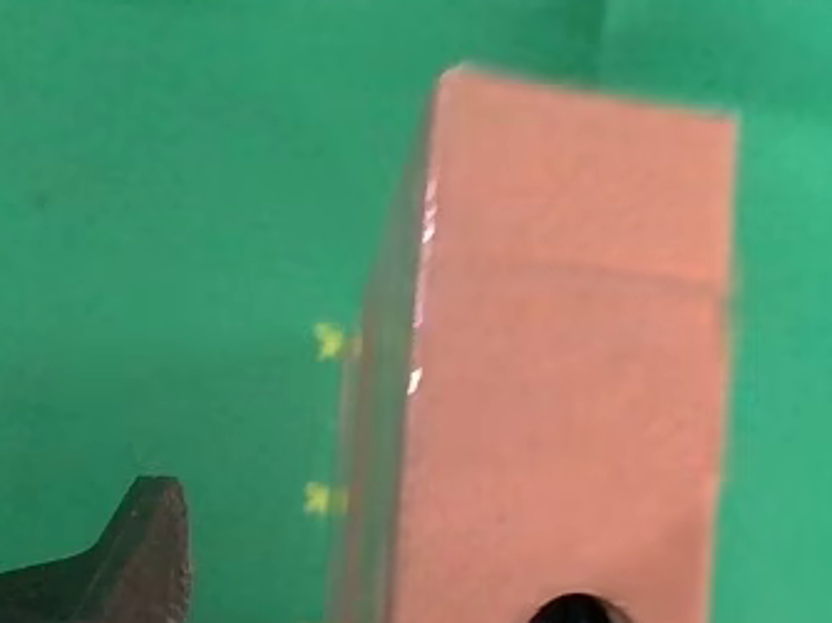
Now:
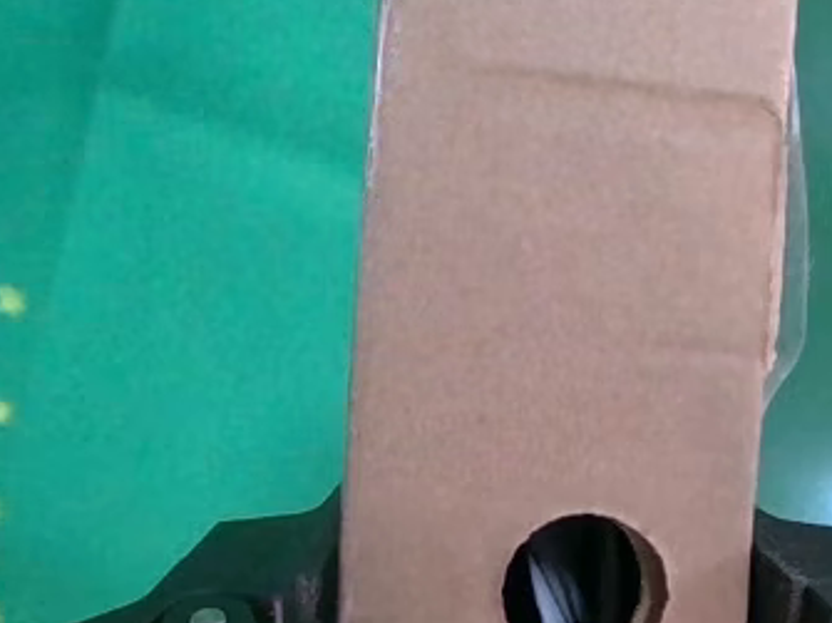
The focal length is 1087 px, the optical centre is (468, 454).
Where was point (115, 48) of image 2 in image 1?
[614, 21]
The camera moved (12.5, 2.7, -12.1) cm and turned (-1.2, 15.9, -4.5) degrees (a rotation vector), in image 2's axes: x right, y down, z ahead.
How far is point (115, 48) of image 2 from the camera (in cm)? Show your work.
In image 1: (614, 21)
Lens distortion: small
With the camera's turn undone = (614, 21) rotated by (1.2, -15.9, 4.5) degrees = (346, -3)
Disparity in x = 346 - 115 = 231 px
Pixels from centre = 346 - 468 = -122 px
Depth = (focal length * move right - pixels from centre * move ahead) / disparity = (1087 * 12.5 - (-122) * (-12.1)) / 231 = (13587.5 - 1476.2) / 231 = 12111.3 / 231 = 52.4 cm
